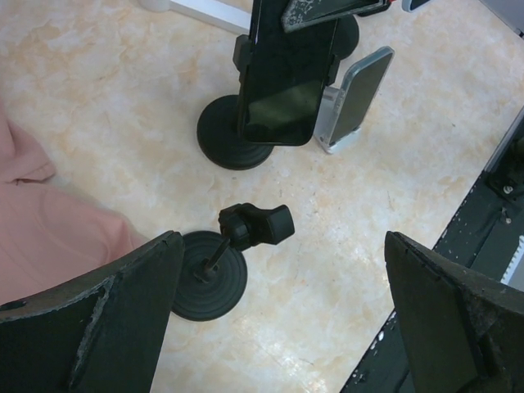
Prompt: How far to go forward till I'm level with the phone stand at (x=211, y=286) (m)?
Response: About 0.116 m along the axis.

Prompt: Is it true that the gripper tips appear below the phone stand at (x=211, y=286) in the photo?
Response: No.

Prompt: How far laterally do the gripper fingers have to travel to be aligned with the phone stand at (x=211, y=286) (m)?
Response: Close to 0.087 m left.

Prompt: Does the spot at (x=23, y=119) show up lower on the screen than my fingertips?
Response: No.

